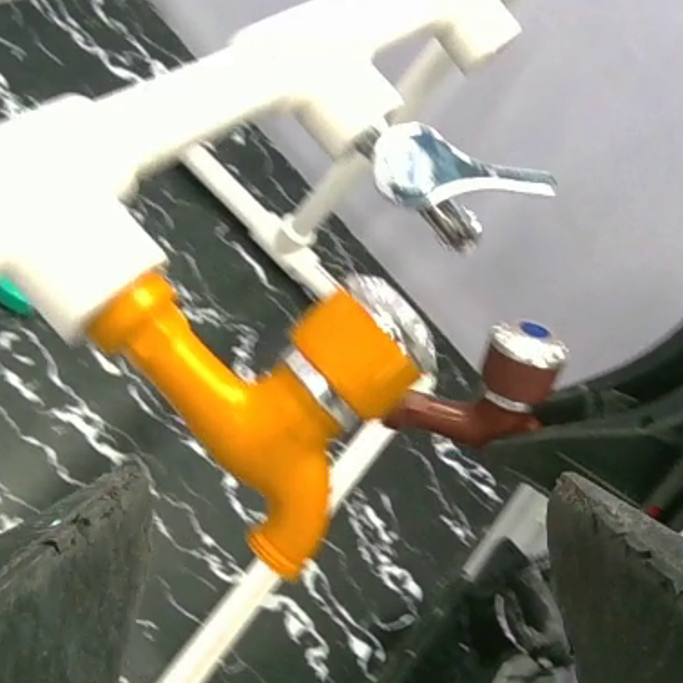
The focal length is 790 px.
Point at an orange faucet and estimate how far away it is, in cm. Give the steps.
Pixel: (263, 423)
Edges: (200, 440), (366, 312)
Apparent span = sqrt((366 - 200)**2 + (440 - 312)**2) = 210 px
Physical span ~ 6.1 cm
Depth = focal length * physical span / apparent span = 790 * 6.1 / 210 = 22.9 cm
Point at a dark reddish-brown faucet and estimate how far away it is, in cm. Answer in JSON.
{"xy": [524, 354], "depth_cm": 35.7}
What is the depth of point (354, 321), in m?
0.218
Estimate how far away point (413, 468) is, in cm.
76.3
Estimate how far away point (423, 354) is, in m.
0.227
